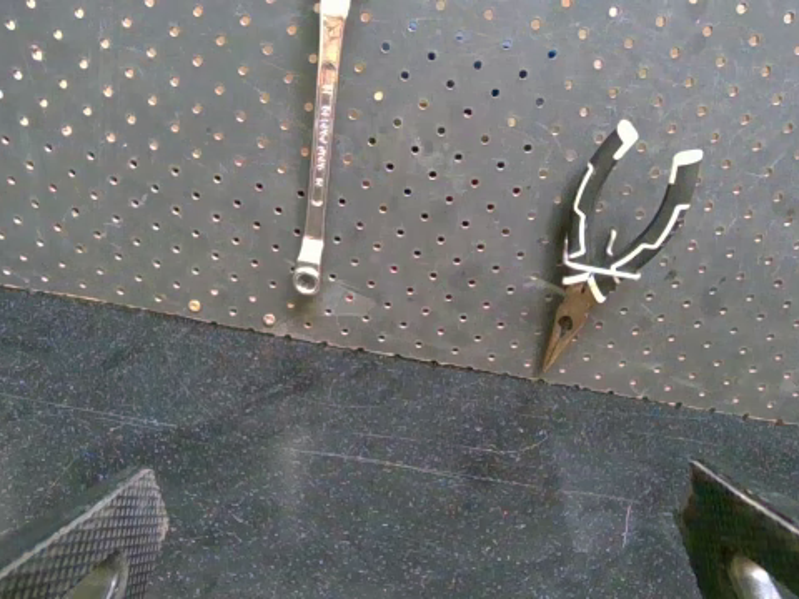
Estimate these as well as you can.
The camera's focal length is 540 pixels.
Forward gap along the tool axis between gripper tips and the slim wrench? (in cm) Just the number.
=> 23.0
Distance from the jaw tips to the pegboard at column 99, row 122 along the approach axis? (in cm) Just the number.
=> 24.9
Looking at the wrist camera feed, what's the up/down separation between the slim wrench and the gripper's pointing line? (in cm) Just the number. Use signs: + is down.
=> -3.7
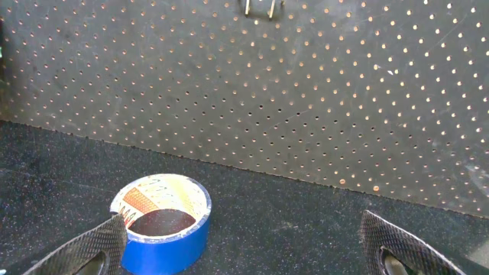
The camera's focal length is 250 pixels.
Forward gap along the tool axis between gripper tips and the tape roll? (in cm) Just the number.
=> 6.5
Distance from the jaw tips to the pegboard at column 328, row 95 along the approach axis? (in cm) Just the number.
=> 24.1
Looking at the wrist camera feed, what's the up/down separation between the tape roll and the gripper's pointing line? (in cm) Just the number. Count down as positive.
=> +11.2
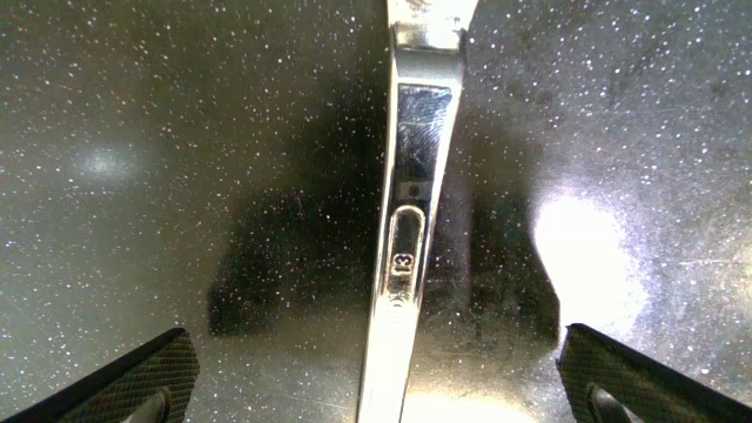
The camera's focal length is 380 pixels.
Forward gap along the tool axis between gripper tips and the chrome wrench? (in cm) Just the number.
=> 2.1
Looking at the wrist camera feed, what's the up/down separation between the chrome wrench and the gripper's pointing line? (in cm) Just the number. Use signs: + is down.
=> -7.5
